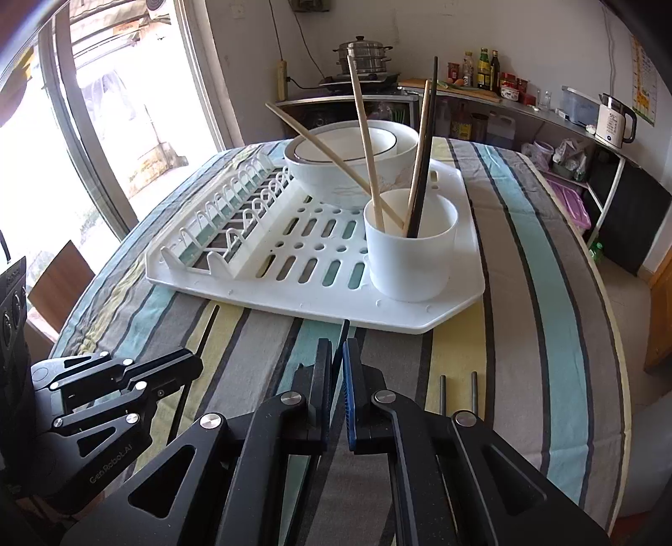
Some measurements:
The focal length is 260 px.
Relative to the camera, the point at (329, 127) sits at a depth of 29.4 centimetres.
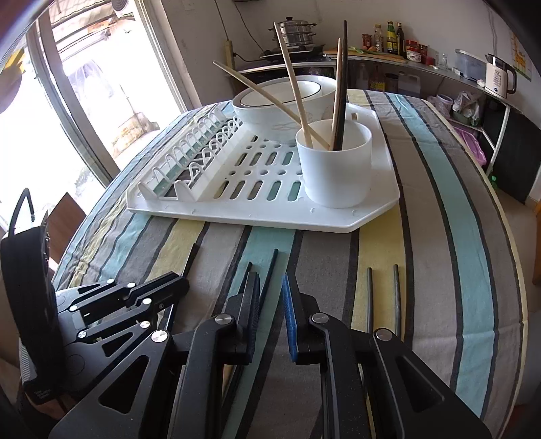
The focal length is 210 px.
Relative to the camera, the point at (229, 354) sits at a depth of 6.2 centimetres.
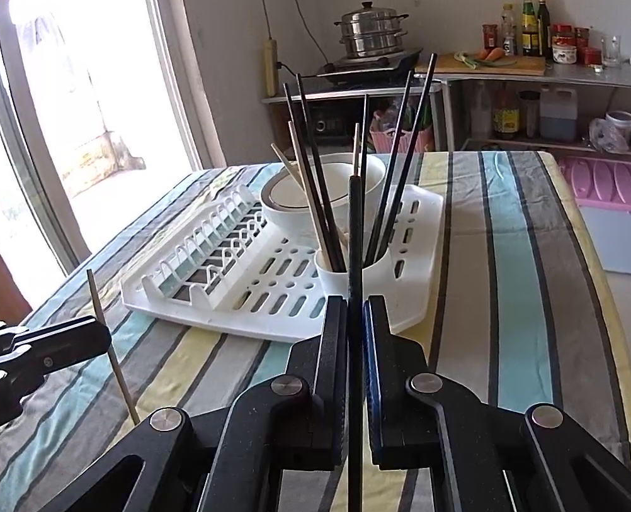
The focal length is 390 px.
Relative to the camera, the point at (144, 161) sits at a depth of 302.5 centimetres.
